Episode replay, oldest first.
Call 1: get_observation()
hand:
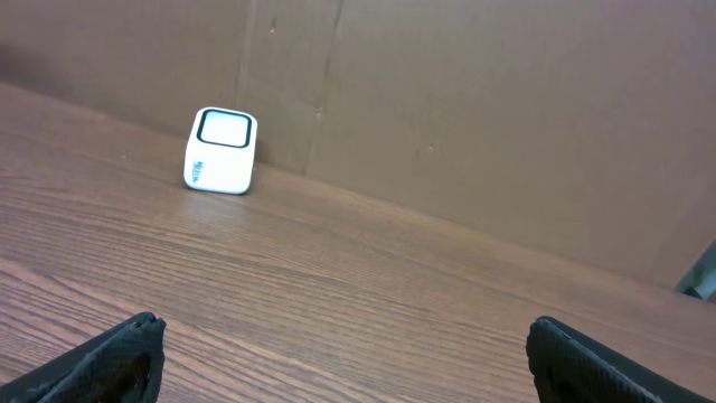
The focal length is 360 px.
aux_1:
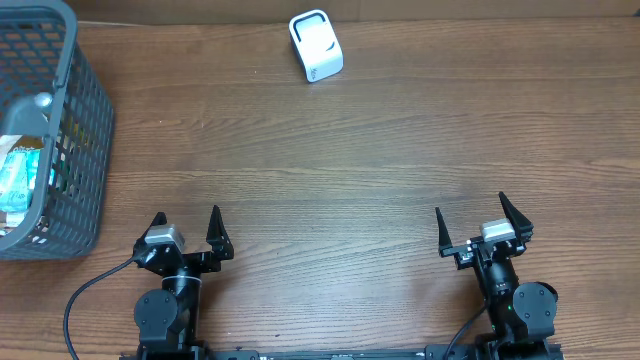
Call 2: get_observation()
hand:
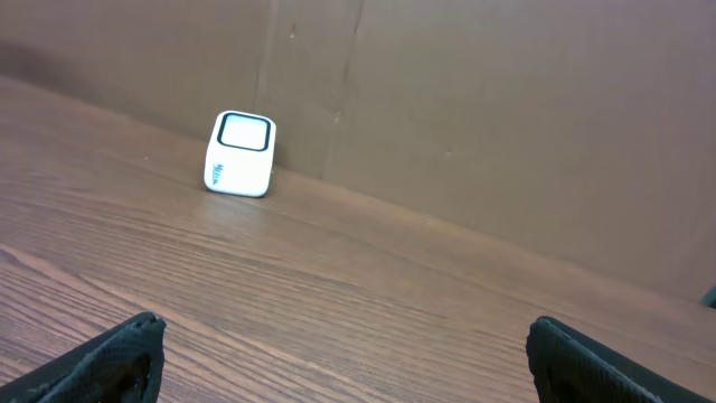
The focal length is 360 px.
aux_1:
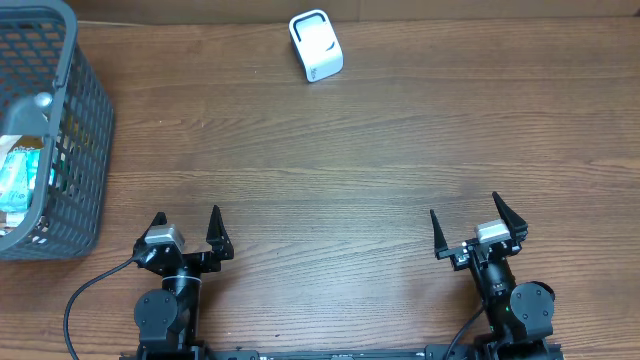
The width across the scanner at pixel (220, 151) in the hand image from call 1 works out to 8.9 centimeters.
